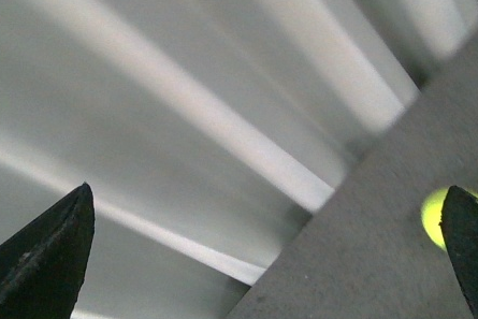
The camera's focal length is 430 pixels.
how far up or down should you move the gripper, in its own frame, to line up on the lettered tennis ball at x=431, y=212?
Down 25.2 cm.
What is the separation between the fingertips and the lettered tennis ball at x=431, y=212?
Roughly 42.6 cm.
